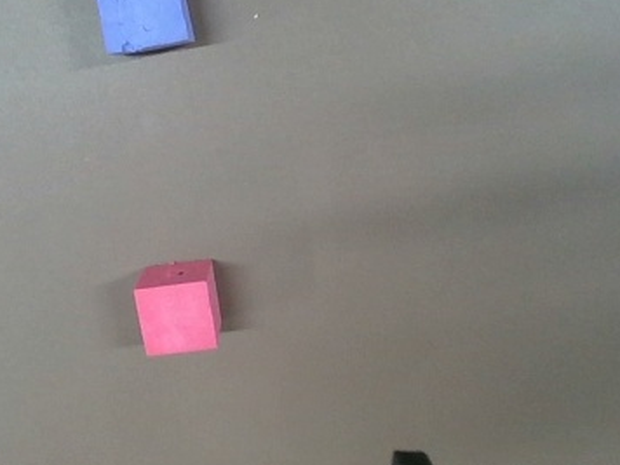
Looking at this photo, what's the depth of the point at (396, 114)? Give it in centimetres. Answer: 56.9
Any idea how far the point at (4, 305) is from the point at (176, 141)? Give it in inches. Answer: 8.6
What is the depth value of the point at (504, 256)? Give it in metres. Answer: 0.608
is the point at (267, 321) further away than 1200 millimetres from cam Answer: Nope.
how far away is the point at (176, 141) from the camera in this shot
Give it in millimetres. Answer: 560
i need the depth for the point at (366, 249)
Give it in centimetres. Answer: 59.6
